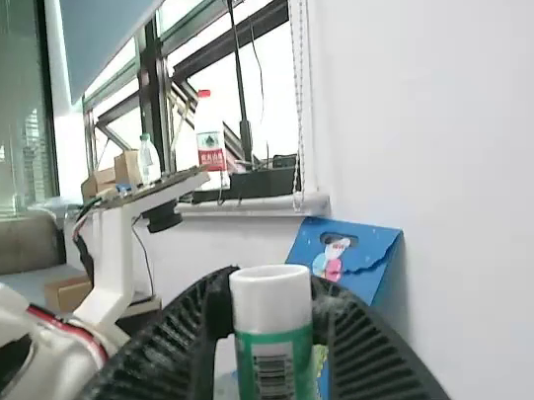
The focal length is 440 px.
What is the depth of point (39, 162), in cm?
232.5
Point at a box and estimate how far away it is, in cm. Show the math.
Position in the image: (125, 163)
Edges: (128, 150), (128, 183)
Size in pixels = 183 − 150 = 33 px
True size ≈ 10.7 cm
Depth = focal length × true size / size in pixels = 440 × 10.7 / 33 = 142.7 cm
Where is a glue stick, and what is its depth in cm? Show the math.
Position in the image: (270, 294)
Edges: (237, 352), (311, 347)
Size in pixels = √((311 − 237)² + (352 − 347)²) = 74 px
True size ≈ 1.8 cm
Depth = focal length × true size / size in pixels = 440 × 1.8 / 74 = 10.7 cm
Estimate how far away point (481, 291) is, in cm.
50.4
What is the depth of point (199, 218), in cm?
100.6
